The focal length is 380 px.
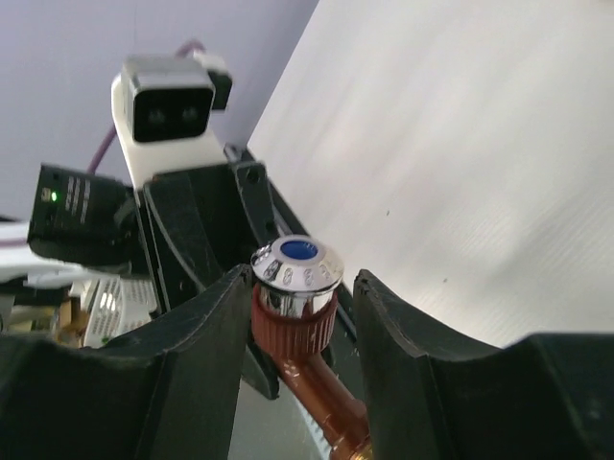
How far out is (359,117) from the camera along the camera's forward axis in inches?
18.82

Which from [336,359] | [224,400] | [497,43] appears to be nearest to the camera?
[224,400]

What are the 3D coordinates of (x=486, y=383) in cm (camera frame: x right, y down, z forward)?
(2.2, 1.9, 4.6)

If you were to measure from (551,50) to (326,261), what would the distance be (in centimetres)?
30.6

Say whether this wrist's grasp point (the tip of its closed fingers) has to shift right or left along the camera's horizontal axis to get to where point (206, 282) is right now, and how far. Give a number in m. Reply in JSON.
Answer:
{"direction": "left", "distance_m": 0.047}

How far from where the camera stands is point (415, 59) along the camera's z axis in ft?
1.38

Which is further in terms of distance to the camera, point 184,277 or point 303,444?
point 303,444

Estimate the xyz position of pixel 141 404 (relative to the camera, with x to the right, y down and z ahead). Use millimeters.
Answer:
(-25, 26, 55)

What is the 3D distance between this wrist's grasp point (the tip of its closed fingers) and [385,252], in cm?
28.2

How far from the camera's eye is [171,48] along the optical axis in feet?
1.94

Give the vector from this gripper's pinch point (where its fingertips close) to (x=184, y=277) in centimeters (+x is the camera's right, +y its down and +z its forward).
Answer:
(-6.5, 0.8, 5.8)

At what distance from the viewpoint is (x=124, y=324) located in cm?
72.5

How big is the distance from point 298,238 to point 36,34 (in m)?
0.57

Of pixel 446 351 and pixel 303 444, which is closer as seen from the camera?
pixel 446 351

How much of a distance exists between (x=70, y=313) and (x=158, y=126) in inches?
134.40

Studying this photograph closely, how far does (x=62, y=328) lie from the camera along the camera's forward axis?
2.92 m

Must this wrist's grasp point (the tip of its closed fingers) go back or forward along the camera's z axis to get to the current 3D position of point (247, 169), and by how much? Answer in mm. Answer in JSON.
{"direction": "forward", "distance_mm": 65}

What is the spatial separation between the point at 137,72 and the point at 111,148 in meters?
0.54

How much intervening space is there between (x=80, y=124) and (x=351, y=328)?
21.03 inches

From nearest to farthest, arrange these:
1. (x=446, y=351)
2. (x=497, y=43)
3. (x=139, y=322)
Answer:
(x=446, y=351), (x=497, y=43), (x=139, y=322)

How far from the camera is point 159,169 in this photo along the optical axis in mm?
208

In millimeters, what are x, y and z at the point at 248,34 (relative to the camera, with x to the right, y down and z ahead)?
(-101, -330, 632)

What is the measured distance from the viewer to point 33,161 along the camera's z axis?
1.986 ft

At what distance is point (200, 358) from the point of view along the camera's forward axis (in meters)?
0.08

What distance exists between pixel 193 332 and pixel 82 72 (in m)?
0.63

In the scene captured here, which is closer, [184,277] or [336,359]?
[184,277]

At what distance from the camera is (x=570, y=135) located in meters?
0.29
